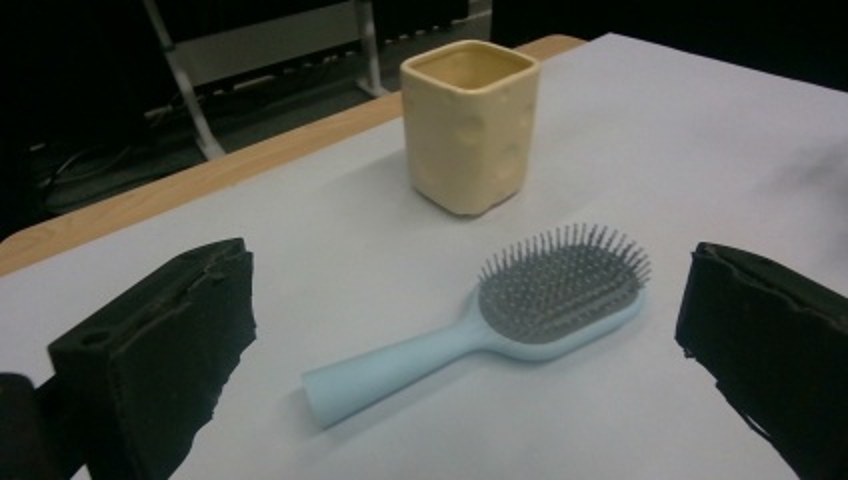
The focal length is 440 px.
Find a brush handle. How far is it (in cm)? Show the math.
Location: (349, 385)
Opposite edges: (311, 402), (472, 322)
Span in pixels = sqrt((472 - 311)^2 + (402 - 322)^2) = 180 px
True span ≈ 10.0 cm
Depth = focal length * true span / span in pixels = 440 * 10.0 / 180 = 24.4 cm
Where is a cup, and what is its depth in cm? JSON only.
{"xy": [491, 95], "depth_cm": 28.5}
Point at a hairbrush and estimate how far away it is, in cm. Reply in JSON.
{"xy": [557, 295], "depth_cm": 26.1}
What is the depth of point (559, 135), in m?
0.453
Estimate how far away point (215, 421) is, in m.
0.241
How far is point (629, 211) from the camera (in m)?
0.359
